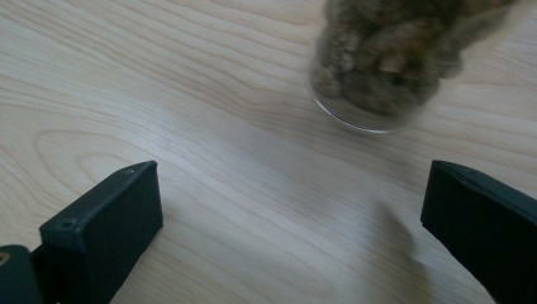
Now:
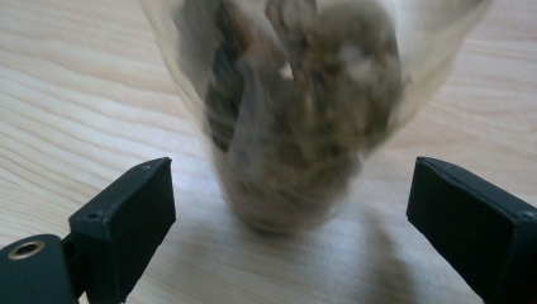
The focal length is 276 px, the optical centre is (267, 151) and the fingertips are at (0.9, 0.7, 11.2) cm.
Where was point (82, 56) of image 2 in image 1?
out of view
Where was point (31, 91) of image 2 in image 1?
out of view
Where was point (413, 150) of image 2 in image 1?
[480, 87]
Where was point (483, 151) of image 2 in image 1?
out of view
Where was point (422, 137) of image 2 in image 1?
[488, 78]
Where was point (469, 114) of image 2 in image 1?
[529, 66]
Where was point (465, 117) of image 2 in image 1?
[525, 68]
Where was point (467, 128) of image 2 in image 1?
[528, 76]
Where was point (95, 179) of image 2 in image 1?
[190, 71]
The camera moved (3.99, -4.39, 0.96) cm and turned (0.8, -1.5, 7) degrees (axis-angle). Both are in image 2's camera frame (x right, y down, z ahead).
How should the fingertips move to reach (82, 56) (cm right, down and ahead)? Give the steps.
Same point in image 1: out of view, so can't triangulate
Depth by eye: about 16.4 cm
Right of the camera = (x - centre x) * depth / focal length = (82 - 267) * 16.4 / 276 = -11.0 cm
Down from the camera = (y - centre y) * depth / focal length = (56 - 151) * 16.4 / 276 = -5.6 cm
Offset = (right, down, depth) - fingertips = (-11.0, -5.6, 16.4) - (0.9, 0.7, 11.2) = (-11.9, -6.3, 5.2) cm
Is that point where the fingertips would close? no
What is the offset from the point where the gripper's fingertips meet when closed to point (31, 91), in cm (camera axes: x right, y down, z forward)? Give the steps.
Same point in image 1: out of view, so can't triangulate
Depth by eye: about 15.0 cm
Right of the camera: about -13.0 cm
Down from the camera: about -3.3 cm
Offset = (right, down, depth) - fingertips = (-13.0, -3.3, 15.0) - (0.9, 0.7, 11.2) = (-13.9, -4.0, 3.8) cm
Is that point where the fingertips would close? no
